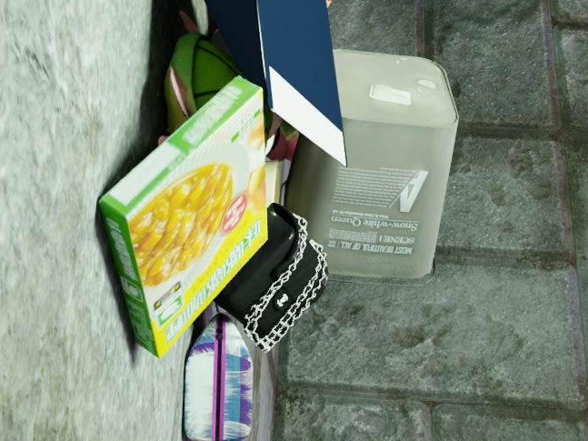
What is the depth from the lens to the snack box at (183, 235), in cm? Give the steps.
Edges: (241, 77), (158, 356)
Physical size across the view ≈ 20.0 cm
Apparent size = √((241 − 158)² + (356 − 77)²) = 291 px
Focal length ≈ 830 px
Distance from the camera = focal length × physical size ÷ apparent size = 830 × 20.0 ÷ 291 = 57.0 cm
